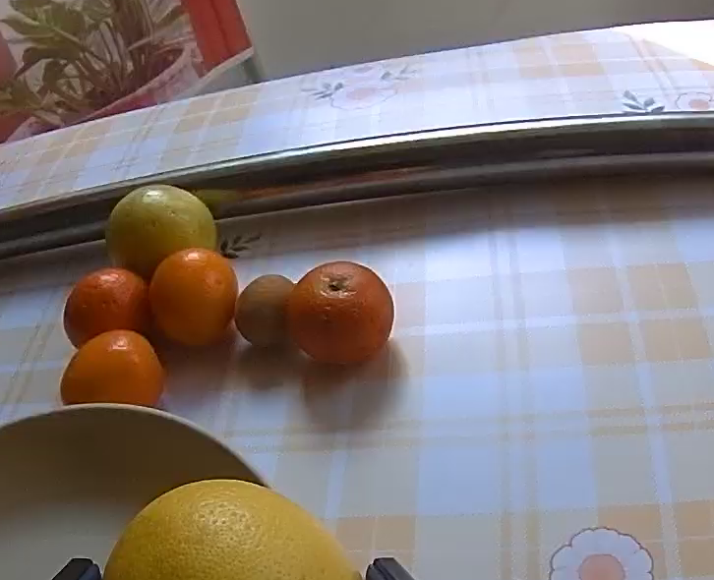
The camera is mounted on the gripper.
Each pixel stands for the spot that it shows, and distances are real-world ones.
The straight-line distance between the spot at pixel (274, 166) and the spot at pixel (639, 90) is 19.8 cm.
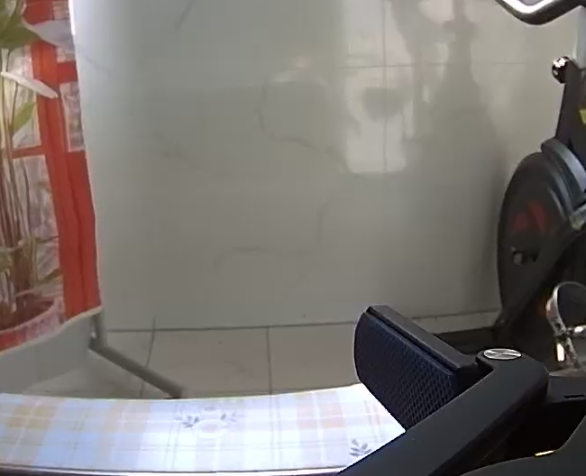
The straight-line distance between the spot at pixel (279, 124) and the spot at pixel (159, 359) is 64.2 cm.
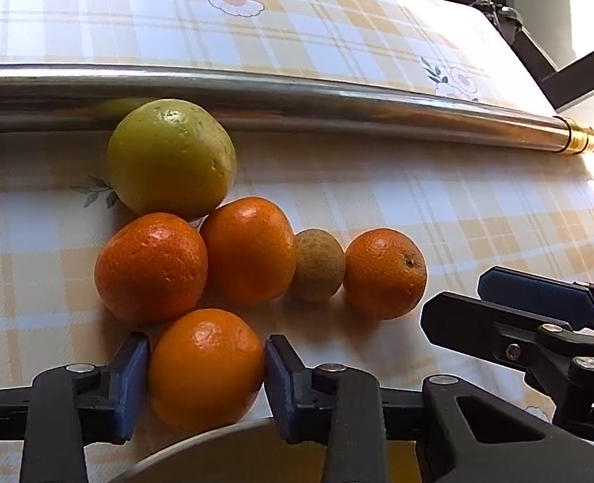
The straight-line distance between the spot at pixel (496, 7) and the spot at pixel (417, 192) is 54.3 cm.
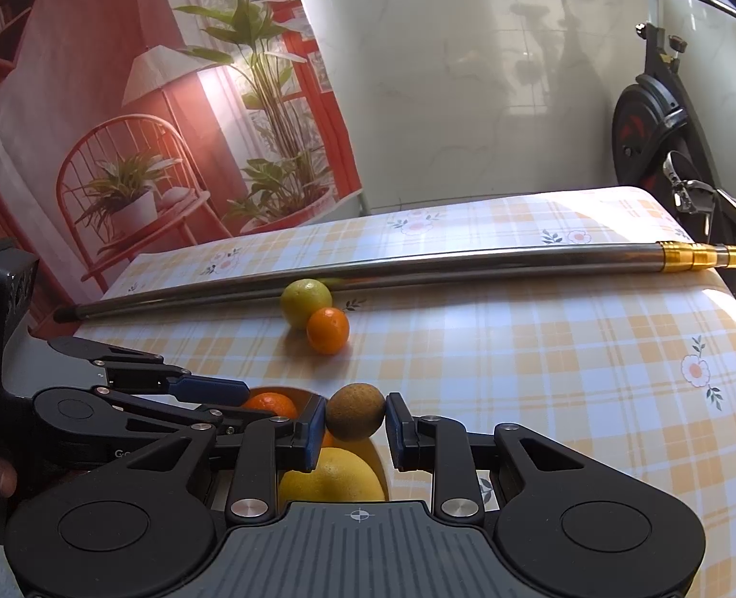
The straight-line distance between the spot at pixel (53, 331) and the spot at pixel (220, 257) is 78.5 cm.
